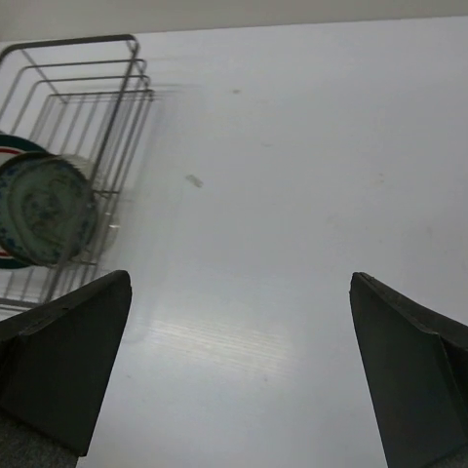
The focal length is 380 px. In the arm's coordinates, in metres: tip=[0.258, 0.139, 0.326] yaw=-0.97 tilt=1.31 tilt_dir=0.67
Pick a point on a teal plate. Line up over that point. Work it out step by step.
Teal plate: at (33, 202)
Where the gripper would land: (317, 363)
Offset right in the image ≈ -0.344 m
Offset up in the image ≈ 0.195 m
Image right, in the arm's axes = (cos(yaw), sin(yaw)) = (cos(-0.97), sin(-0.97)) = (0.565, -0.825)
Image up, in the arm's axes = (-sin(yaw), cos(yaw)) = (0.825, 0.565)
Move = offset right × image right + offset up × image up = -0.344 × (0.565, -0.825) + 0.195 × (0.825, 0.565) = (-0.033, 0.394) m
Target = tip + move = (0.258, 0.139) + (-0.033, 0.394) = (0.225, 0.533) m
Length of the move = √((-0.033)² + 0.394²) = 0.395 m
Lined up already (within 0.02 m)? 0.395 ≥ 0.02, so no
